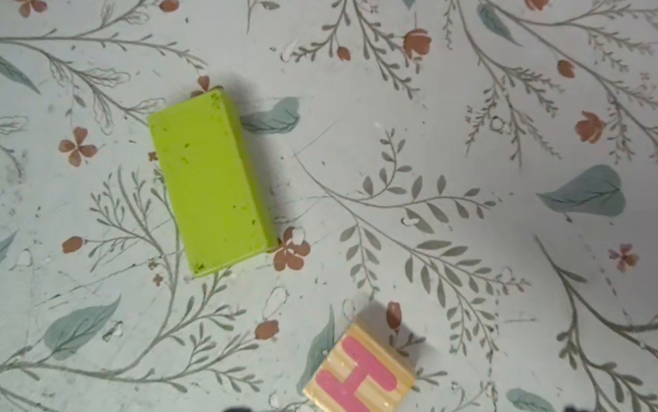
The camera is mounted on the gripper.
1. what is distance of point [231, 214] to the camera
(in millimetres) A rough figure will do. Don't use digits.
One hundred ninety-eight millimetres
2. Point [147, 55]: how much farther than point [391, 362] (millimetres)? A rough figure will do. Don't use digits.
Thirty-three millimetres
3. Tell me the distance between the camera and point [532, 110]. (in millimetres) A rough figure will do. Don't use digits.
One hundred ninety-four millimetres
